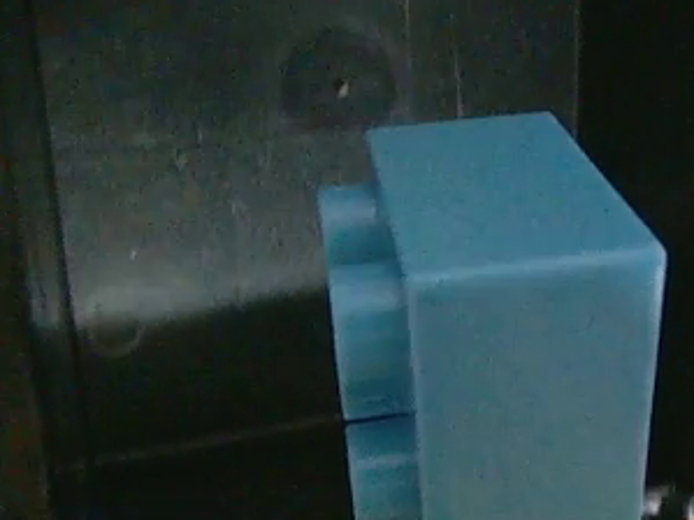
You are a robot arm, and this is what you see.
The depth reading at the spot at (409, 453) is 75 millimetres.
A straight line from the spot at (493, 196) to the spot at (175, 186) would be 96 millimetres long.
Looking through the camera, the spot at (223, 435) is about 174 millimetres away.
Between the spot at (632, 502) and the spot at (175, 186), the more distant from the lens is the spot at (175, 186).
